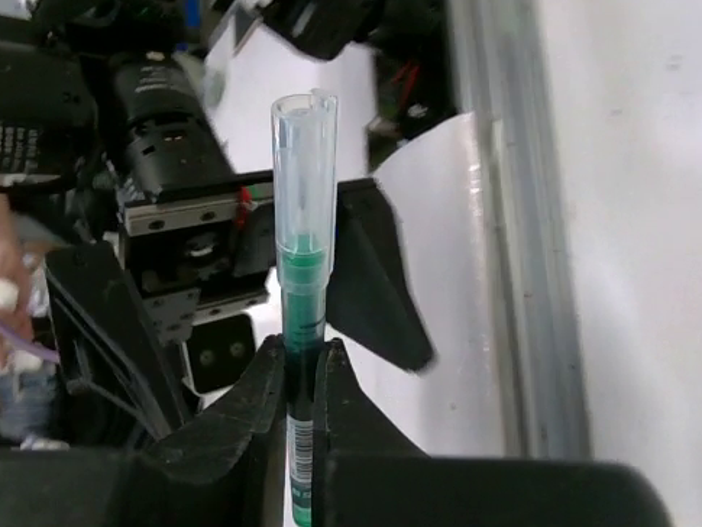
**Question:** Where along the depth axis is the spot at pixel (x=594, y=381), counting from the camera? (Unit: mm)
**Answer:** It's roughly 358 mm from the lens.

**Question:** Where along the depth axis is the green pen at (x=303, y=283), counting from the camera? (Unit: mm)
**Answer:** It's roughly 119 mm from the lens.

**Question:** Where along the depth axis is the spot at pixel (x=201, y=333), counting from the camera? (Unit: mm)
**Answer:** It's roughly 301 mm from the lens.

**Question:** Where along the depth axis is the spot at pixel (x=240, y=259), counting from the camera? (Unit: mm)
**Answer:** It's roughly 236 mm from the lens.

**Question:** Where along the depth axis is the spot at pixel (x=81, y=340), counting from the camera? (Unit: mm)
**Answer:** It's roughly 201 mm from the lens.

